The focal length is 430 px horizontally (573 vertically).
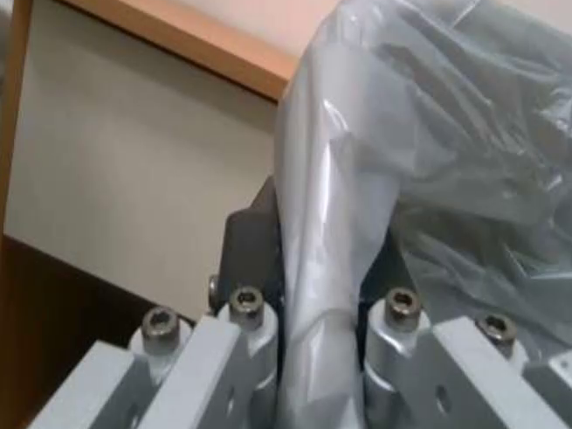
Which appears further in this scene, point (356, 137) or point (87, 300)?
point (87, 300)

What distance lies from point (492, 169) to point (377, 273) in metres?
0.055

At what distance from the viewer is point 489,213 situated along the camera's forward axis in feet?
0.480

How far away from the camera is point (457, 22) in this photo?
0.394 ft

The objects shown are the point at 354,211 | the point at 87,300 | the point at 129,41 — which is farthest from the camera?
the point at 87,300

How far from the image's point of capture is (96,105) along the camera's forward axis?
0.923 ft

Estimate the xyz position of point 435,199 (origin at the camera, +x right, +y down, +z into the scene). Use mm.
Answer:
(50, -4, 144)

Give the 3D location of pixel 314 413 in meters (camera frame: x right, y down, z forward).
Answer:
(0.006, 0.032, 0.093)

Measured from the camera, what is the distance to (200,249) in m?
0.304

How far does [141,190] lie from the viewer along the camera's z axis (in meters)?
0.294

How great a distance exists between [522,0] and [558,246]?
52.1 centimetres

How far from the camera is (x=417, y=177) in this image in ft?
0.449

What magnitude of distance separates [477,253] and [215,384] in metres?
0.115

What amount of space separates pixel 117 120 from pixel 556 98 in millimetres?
249

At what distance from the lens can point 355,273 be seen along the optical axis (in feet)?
0.344

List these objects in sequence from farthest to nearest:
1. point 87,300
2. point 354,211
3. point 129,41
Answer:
1. point 87,300
2. point 129,41
3. point 354,211

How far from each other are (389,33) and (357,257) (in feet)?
0.155

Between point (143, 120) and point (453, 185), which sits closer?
point (453, 185)

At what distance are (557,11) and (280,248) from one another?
614mm

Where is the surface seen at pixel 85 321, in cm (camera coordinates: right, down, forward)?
(-25.6, 10.2, 53.3)

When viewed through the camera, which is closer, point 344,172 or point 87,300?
point 344,172

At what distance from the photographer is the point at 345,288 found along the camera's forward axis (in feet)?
0.331

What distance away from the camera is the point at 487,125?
0.428ft
